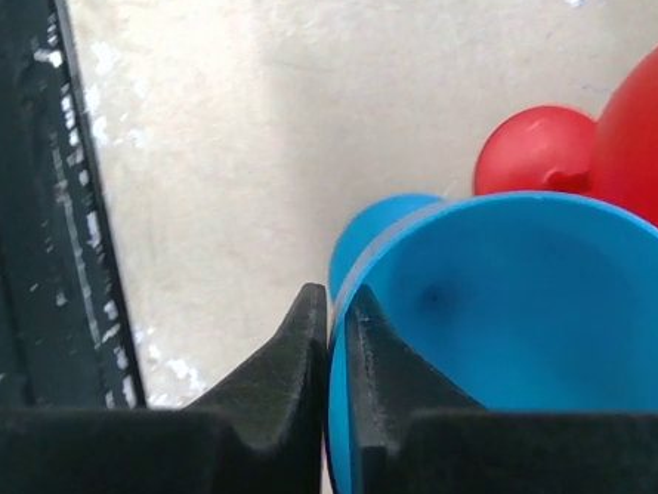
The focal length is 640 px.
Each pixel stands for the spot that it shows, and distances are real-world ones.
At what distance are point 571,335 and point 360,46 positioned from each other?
0.18 metres

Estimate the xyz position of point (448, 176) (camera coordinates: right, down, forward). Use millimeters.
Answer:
(54, -32, 289)

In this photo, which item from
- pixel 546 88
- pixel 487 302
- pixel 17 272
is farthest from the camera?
pixel 546 88

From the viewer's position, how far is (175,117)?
0.911ft

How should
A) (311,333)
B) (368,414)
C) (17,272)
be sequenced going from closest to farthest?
(368,414) < (311,333) < (17,272)

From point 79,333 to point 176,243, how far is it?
0.06 meters

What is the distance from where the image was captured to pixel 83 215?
273mm

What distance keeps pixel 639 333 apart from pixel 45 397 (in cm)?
23.3

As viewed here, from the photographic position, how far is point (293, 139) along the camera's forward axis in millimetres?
282

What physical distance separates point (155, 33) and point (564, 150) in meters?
0.19

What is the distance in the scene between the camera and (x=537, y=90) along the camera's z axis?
290mm

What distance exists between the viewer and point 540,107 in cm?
29.0

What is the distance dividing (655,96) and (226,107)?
0.18 meters

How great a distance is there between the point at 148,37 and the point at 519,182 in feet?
0.57

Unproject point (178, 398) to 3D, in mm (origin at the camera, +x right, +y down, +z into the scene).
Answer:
(-65, 65, 280)

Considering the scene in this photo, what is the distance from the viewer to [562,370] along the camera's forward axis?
15.7 cm

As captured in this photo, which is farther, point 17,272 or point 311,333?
point 17,272

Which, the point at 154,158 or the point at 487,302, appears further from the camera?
the point at 154,158

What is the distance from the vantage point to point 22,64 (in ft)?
0.88

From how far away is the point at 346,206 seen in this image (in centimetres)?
28.4

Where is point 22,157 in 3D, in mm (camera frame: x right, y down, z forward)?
(-128, -38, 269)

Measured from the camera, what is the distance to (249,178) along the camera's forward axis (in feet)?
0.92

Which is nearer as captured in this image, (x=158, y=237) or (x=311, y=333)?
(x=311, y=333)
